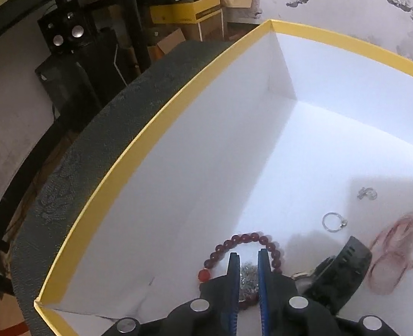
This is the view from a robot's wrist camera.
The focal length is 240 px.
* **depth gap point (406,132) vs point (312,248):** 1.6 inches.
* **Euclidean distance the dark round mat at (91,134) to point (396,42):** 63.3 inches.
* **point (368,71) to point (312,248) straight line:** 7.6 inches.
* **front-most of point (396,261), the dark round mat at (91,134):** Point (396,261).
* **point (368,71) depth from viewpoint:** 7.6 inches.
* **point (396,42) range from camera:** 37.0 inches.
